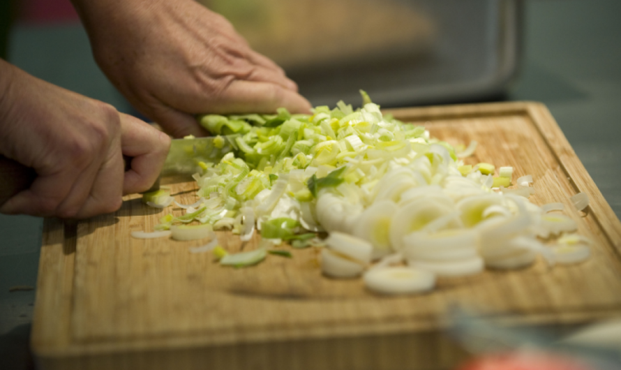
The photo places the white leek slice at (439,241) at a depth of 365 millimetres.
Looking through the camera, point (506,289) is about 358 millimetres away.
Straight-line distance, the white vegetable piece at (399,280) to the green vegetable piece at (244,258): 75 millimetres.
